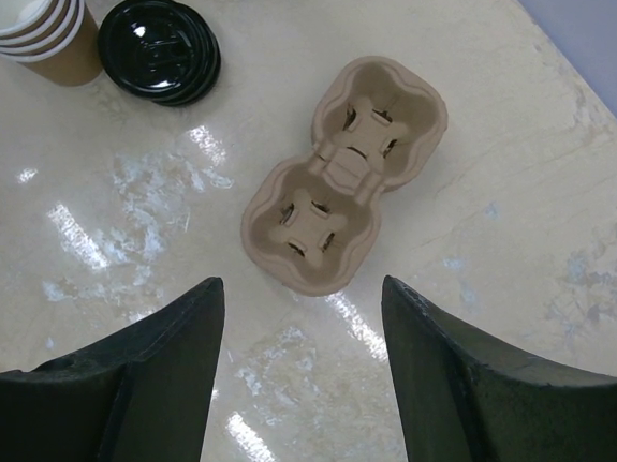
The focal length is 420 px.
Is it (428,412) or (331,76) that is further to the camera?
(331,76)

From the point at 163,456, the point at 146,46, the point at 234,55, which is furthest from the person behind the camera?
the point at 234,55

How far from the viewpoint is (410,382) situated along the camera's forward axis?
110 mm

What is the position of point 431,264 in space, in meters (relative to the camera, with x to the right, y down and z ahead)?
(0.125, 0.034, 0.428)

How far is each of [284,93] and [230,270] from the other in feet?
0.608

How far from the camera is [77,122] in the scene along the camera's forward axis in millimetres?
405

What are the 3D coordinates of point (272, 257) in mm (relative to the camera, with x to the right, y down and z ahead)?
(-30, 22, 349)

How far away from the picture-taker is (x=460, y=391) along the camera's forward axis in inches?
2.92

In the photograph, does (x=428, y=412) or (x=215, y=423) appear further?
(x=215, y=423)

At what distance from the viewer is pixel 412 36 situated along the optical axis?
1.455 feet

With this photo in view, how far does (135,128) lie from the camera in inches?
16.14

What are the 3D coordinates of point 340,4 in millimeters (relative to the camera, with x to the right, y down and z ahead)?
(33, -236, 438)

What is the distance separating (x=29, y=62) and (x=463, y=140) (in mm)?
400

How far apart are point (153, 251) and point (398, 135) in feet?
0.852

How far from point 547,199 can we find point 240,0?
0.381 metres

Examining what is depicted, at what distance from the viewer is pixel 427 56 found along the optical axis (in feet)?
1.456

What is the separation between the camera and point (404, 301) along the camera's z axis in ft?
0.384

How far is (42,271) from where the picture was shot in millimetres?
393

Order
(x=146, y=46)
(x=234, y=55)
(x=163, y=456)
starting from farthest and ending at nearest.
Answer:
(x=234, y=55) → (x=146, y=46) → (x=163, y=456)

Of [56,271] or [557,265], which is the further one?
[557,265]

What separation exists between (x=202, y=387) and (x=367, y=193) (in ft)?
0.889

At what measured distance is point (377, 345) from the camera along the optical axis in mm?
417

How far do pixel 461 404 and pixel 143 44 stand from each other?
1.319ft
